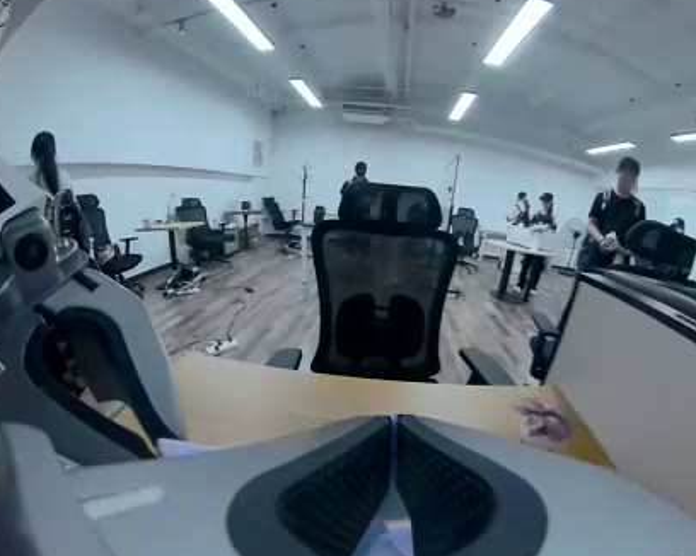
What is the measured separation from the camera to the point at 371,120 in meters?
4.973

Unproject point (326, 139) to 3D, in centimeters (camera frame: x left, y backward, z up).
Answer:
(54.2, -542.7, 305.2)

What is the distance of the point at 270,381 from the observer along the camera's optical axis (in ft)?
1.510

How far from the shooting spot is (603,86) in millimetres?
2178

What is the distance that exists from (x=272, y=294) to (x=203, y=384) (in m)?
2.650

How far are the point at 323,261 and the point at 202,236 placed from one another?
3573 mm

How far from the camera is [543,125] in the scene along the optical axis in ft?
13.362

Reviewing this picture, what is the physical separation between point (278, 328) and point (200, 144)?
348.6cm

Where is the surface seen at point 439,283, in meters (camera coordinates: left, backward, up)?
(-0.324, -0.881, -0.020)

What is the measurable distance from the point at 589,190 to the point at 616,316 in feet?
21.212

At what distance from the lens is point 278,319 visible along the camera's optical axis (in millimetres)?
2423

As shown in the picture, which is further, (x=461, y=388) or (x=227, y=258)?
(x=227, y=258)

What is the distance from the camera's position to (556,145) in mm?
4267

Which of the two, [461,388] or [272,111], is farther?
[272,111]

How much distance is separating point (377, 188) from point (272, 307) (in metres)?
2.091

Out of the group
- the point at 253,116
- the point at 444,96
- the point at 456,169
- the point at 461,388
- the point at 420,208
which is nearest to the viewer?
the point at 461,388

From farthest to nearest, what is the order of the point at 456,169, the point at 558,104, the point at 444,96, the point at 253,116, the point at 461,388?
1. the point at 253,116
2. the point at 444,96
3. the point at 558,104
4. the point at 456,169
5. the point at 461,388

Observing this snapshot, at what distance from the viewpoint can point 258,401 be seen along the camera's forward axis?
40.7 centimetres

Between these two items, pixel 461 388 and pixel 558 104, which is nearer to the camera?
pixel 461 388

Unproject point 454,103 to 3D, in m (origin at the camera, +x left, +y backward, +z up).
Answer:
(-2.015, -4.423, 3.612)

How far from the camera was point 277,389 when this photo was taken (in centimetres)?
44.0

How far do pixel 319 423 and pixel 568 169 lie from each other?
21.753 feet

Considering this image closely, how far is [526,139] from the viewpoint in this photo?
4.424 m
